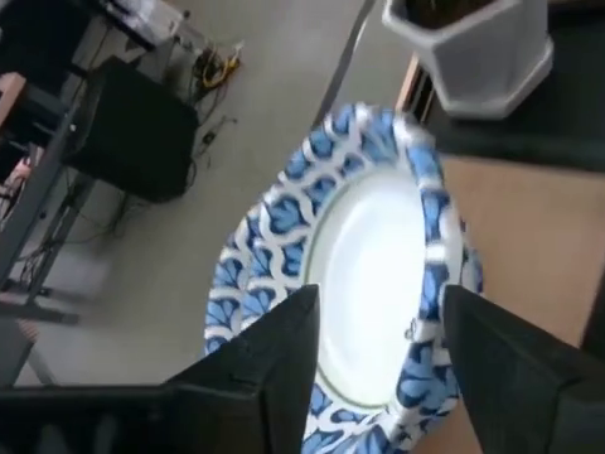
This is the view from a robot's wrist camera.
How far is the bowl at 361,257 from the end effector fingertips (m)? About 0.152 m.
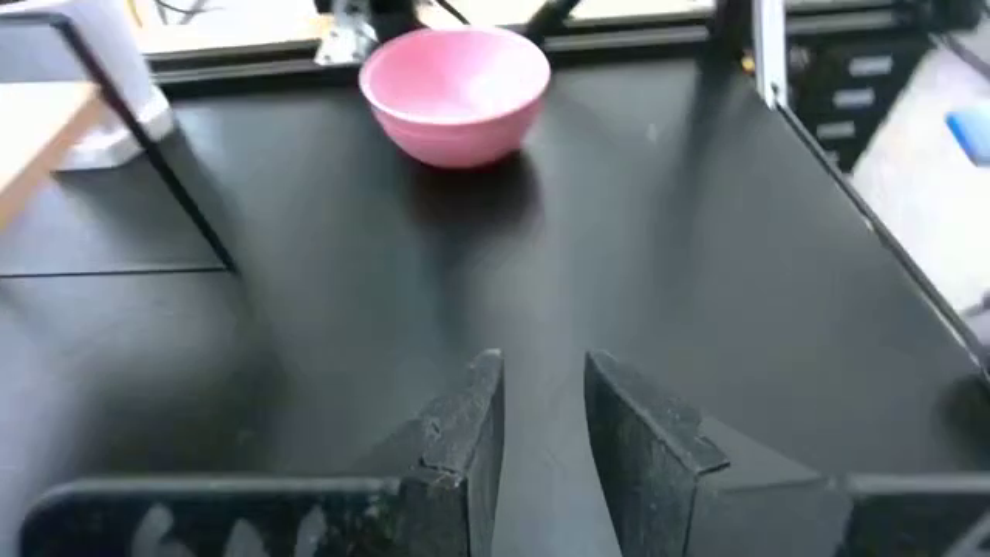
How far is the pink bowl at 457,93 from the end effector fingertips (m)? About 0.406 m.
